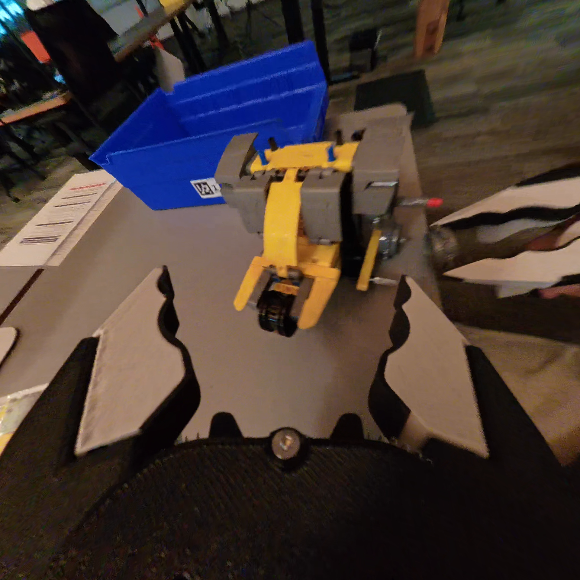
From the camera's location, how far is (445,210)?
1.153 metres

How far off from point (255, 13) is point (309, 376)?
20.562 feet

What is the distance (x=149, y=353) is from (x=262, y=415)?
148 mm

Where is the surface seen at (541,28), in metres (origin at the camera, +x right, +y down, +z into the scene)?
(1.831, -1.906, 1.774)

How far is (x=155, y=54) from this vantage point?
7.576ft

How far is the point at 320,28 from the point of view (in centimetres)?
192.3

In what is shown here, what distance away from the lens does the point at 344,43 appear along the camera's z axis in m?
2.699

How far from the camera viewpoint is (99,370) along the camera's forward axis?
7.2 centimetres

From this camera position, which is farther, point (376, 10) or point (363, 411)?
point (376, 10)

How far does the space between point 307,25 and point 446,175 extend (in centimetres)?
354.9

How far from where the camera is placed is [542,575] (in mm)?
39

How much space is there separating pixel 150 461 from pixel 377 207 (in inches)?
6.07

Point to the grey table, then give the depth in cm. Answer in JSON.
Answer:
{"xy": [208, 266], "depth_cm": 30.7}

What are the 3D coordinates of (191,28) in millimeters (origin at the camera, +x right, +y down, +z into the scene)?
(-1584, -4213, 3921)

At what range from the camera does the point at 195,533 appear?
0.133ft

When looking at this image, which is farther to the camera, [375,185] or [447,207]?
[447,207]

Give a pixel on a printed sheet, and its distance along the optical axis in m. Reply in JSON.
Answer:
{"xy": [53, 219], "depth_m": 0.502}

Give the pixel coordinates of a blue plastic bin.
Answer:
(219,132)

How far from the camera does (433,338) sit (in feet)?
0.276

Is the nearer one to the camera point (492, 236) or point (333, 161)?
point (333, 161)
